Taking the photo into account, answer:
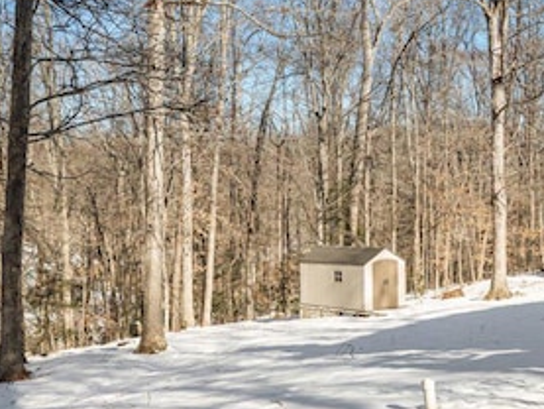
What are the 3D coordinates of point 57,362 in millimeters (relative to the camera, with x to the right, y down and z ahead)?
(-3424, 2537, 12776)

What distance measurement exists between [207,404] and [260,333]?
689 cm

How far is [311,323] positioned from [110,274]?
11.6m

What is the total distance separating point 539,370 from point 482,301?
379 inches

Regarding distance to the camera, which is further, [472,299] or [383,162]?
[383,162]

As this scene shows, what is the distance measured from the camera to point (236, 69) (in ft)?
87.3

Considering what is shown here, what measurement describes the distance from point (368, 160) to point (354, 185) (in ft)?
7.24

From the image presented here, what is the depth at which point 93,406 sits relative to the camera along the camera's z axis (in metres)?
8.81

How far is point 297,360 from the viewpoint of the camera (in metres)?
10.6

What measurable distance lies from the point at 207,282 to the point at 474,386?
16069 mm

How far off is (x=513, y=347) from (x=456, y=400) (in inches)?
132

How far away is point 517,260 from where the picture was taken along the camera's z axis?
3532 centimetres

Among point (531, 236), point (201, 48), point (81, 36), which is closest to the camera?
point (81, 36)

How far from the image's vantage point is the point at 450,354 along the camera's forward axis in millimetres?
9674

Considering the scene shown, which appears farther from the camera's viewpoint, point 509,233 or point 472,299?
point 509,233

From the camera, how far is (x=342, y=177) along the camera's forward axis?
1111 inches

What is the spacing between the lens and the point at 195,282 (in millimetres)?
28832

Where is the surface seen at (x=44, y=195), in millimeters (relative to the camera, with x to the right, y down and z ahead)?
(-7777, -332, 27014)

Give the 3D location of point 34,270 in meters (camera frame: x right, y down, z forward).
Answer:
(-8.09, 2.23, 27.07)

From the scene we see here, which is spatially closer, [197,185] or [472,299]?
[472,299]

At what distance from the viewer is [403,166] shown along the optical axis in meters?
35.2

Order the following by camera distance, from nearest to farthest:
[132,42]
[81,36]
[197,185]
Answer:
[81,36]
[132,42]
[197,185]

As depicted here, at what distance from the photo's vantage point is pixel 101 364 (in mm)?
12283
